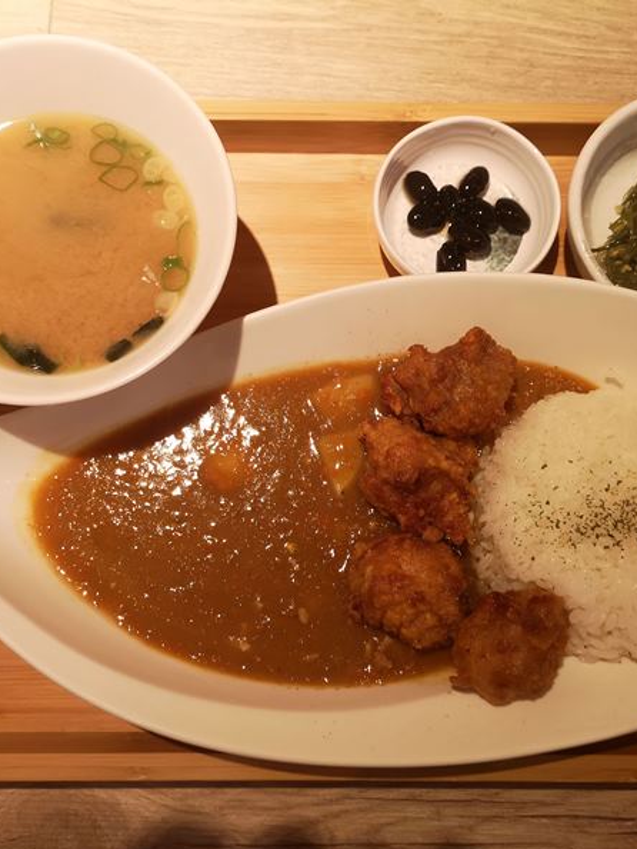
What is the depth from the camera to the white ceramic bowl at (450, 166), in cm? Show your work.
Edge pixels: (372, 196), (560, 196)
True size across the view: about 8.0 cm
Size in pixels = 560 - 372 = 188 px
Focal length: about 890 px
Distance from the camera = focal length * true size / size in pixels = 890 * 8.0 / 188 = 37.9 cm
